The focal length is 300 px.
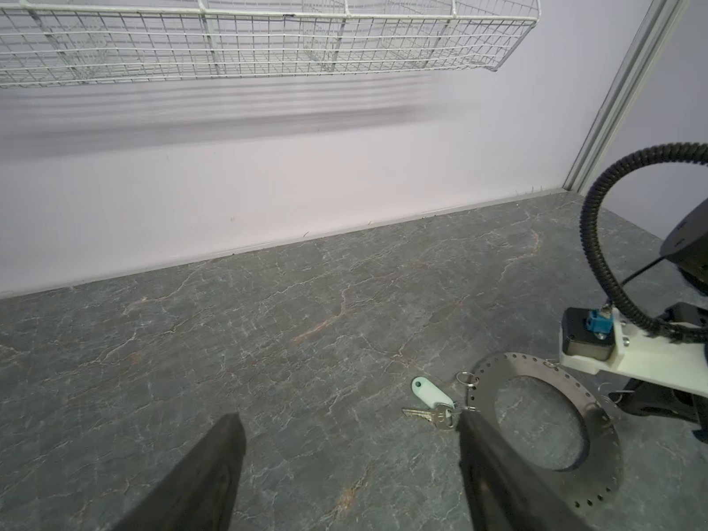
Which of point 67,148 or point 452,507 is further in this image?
point 67,148

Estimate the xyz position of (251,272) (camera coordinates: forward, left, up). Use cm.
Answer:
(46.5, 16.2, -1.0)

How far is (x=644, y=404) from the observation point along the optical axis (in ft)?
0.900

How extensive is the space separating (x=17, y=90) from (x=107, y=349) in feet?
0.962

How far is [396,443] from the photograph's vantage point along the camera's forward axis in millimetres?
296

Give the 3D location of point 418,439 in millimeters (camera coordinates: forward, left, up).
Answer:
(300, -63, -161)

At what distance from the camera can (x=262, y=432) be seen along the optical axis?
0.972 feet

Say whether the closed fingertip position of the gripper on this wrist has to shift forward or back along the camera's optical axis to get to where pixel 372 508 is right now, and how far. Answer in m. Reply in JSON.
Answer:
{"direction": "forward", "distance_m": 0.164}

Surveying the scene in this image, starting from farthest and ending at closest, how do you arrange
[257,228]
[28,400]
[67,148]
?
[257,228] > [67,148] > [28,400]

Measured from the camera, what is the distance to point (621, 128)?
0.646 metres

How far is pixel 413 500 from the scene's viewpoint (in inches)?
10.36

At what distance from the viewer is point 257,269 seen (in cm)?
47.0

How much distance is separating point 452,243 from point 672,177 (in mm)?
452

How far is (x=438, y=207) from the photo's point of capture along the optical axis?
2.078ft

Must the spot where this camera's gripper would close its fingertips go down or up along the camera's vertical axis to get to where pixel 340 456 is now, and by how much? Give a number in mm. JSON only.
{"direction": "down", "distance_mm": 120}

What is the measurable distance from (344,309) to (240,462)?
12.71 inches

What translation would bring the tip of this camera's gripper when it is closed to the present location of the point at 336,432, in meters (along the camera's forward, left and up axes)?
(0.206, 0.014, -0.107)

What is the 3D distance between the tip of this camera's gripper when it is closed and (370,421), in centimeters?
23.8

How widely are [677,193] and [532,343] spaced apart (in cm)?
48.6

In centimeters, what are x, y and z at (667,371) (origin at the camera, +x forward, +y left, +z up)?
(23.6, -23.8, -7.6)

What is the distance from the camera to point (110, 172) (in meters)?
0.396

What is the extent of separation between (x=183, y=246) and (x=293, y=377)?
0.978 ft

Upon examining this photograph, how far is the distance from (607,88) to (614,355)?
64.6 centimetres

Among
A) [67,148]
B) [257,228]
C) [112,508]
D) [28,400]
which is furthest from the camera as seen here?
[257,228]

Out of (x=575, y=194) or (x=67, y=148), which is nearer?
(x=67, y=148)

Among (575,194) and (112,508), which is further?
(575,194)

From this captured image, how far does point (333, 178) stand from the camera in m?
0.523
